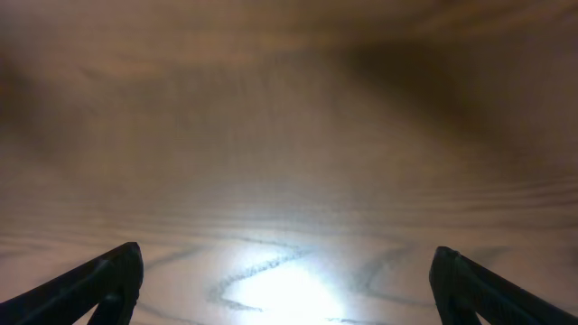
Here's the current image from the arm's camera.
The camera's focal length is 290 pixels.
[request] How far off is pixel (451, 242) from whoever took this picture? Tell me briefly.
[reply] 0.249 m.
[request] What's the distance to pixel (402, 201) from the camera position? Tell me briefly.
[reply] Estimated at 0.256 m.
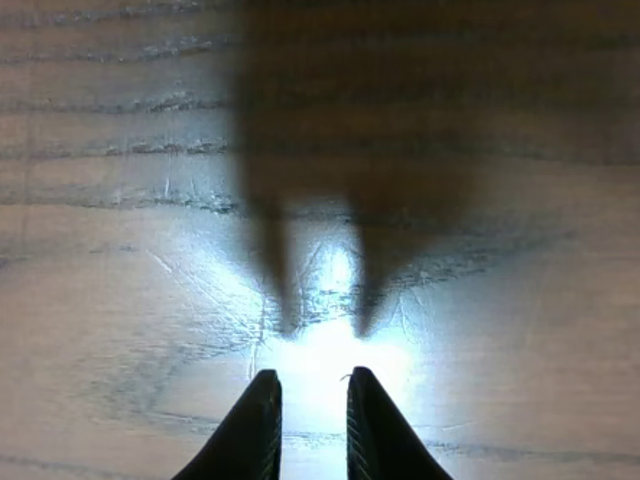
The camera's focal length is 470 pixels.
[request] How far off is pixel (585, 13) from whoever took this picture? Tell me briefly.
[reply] 0.072 m.
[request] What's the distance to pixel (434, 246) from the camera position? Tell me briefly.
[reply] Estimated at 0.093 m.
